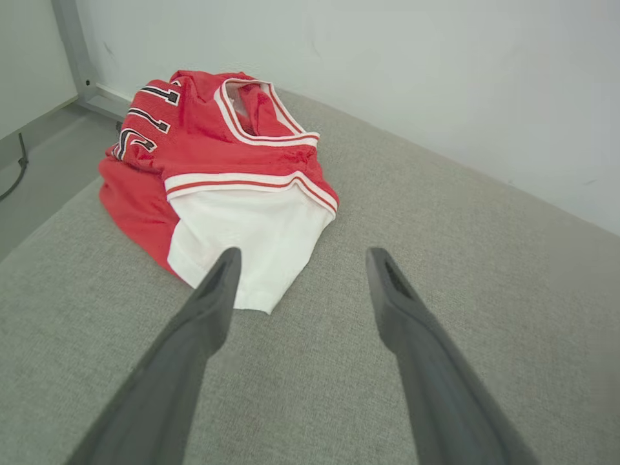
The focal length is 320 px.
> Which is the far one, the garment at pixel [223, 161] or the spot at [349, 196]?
That would be the spot at [349, 196].
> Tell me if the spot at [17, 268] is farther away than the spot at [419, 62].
no
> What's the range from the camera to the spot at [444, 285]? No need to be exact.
Somewhere near 29 cm.
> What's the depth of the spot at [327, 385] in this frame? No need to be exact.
Close to 22 cm.
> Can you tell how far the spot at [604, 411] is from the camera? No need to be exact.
The camera is 26 cm from the spot at [604, 411].
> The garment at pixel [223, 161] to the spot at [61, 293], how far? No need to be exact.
Around 16 cm.
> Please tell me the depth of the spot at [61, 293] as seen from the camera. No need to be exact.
Close to 22 cm.
